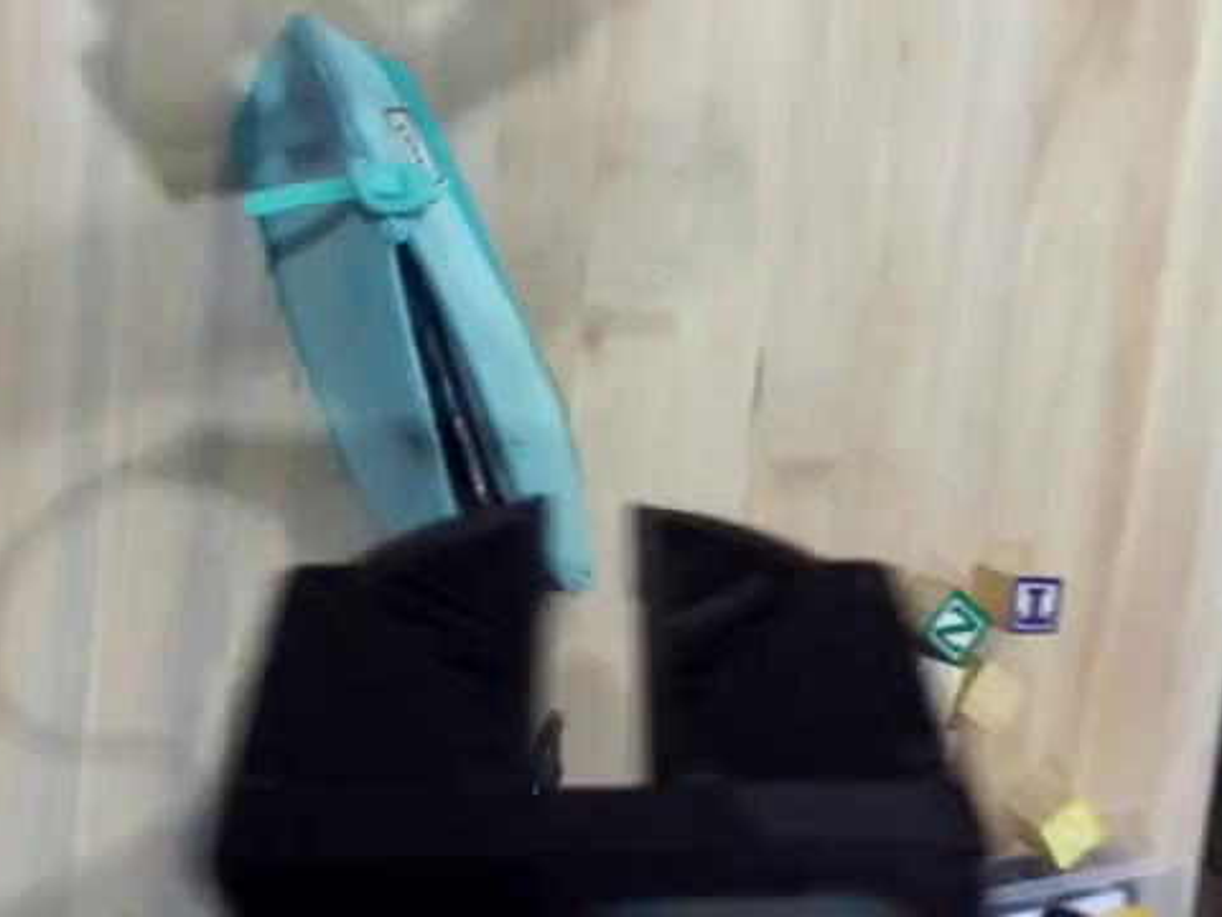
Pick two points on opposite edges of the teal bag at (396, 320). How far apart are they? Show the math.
Physical size: about 8.3 cm
Opposite edges: (304, 361), (503, 274)
Apparent size = sqrt((503 - 304)^2 + (361 - 274)^2) = 217 px
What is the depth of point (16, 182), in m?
0.361
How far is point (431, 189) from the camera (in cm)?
30.6
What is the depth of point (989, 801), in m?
0.507
